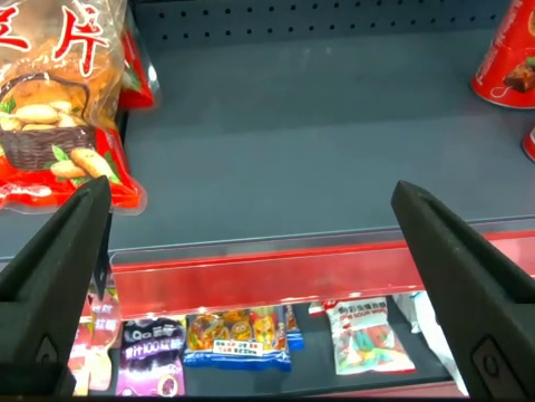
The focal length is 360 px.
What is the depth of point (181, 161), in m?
0.286
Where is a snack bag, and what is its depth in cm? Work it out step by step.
Location: (235, 336)
Edges: (187, 338), (285, 338)
Apparent size = 285 − 187 = 98 px
Real size ≈ 14.7 cm
Distance = focal length × real size / apparent size = 360 × 14.7 / 98 = 54.0 cm
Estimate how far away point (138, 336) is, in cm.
57.2
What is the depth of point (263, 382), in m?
0.518
